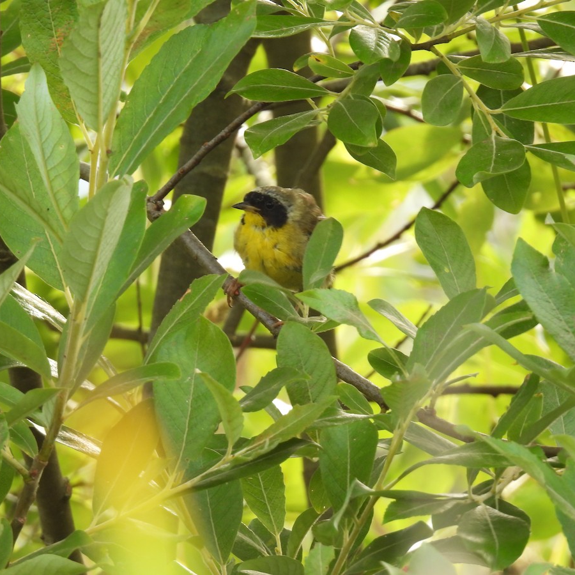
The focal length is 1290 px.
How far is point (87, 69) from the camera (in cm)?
42.0
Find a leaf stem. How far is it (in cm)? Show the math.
Position in the image: (545, 133)
Edge pixels: (514, 12), (566, 222)
Size in the image = √((566 − 514)² + (222 − 12)²) = 216 px
True size ≈ 10.2 cm
Distance from the camera = focal length × true size ÷ size in the image = 1290 × 10.2 ÷ 216 = 60.9 cm
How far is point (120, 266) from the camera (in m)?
0.423
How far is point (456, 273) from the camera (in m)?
0.487
